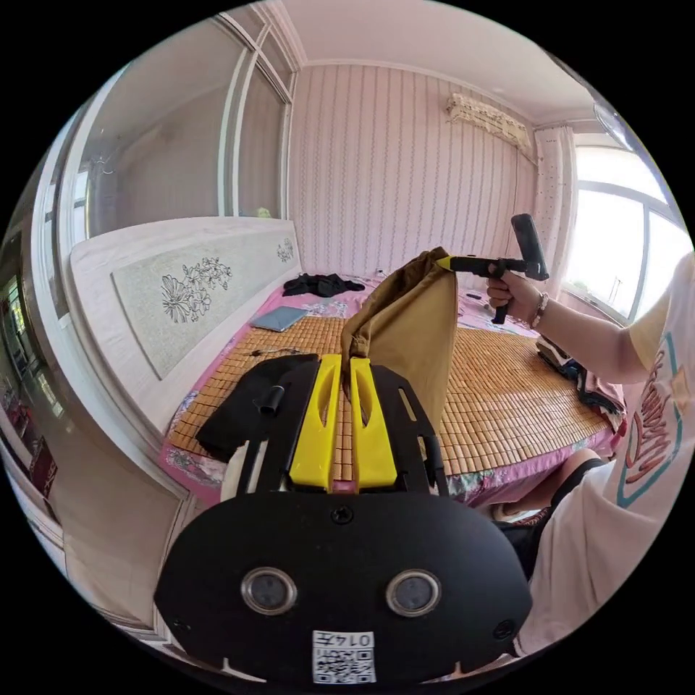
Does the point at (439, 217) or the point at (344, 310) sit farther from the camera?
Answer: the point at (439, 217)
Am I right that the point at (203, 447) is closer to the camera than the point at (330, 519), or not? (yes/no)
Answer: no
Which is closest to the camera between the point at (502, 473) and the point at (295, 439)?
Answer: the point at (295, 439)
